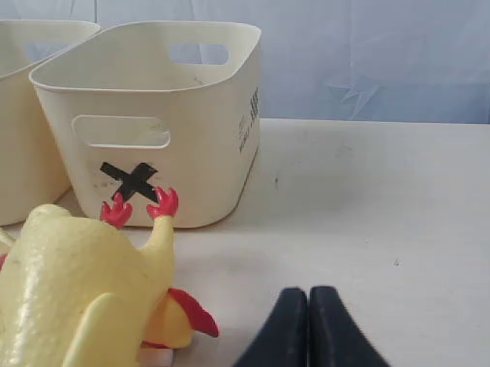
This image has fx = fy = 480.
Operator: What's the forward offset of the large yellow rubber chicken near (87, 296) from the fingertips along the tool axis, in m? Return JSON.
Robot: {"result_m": 0.098}
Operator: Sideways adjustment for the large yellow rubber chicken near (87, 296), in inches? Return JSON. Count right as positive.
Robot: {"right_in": -4.1}
